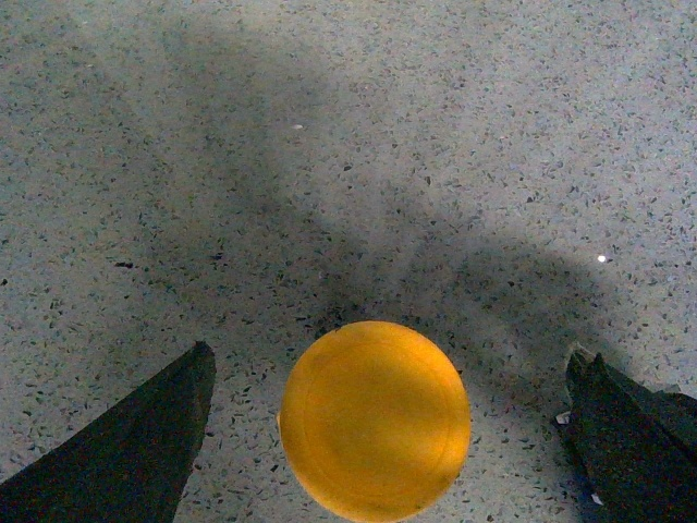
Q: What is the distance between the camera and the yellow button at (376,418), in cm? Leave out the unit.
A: 8.2
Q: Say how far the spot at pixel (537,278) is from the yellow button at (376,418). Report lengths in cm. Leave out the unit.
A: 12.1
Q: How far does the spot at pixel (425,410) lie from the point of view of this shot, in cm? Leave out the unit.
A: 8.2
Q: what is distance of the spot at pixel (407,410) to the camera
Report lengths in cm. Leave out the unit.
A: 8.2
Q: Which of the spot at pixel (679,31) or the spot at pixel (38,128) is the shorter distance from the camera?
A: spot at pixel (38,128)
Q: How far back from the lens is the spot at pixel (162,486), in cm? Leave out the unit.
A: 7.9
